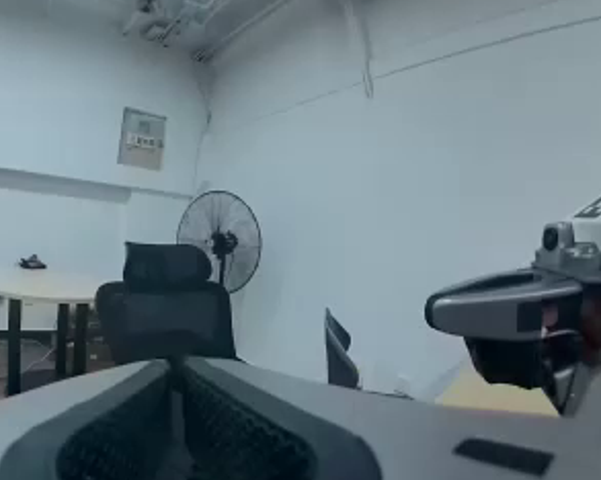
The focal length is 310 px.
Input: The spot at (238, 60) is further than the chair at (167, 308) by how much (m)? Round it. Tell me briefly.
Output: Approximately 1.7 m.
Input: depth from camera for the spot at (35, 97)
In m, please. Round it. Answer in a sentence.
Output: I'd estimate 1.7 m.
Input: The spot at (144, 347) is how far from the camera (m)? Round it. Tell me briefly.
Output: Roughly 0.8 m.
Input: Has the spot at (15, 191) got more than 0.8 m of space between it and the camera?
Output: yes
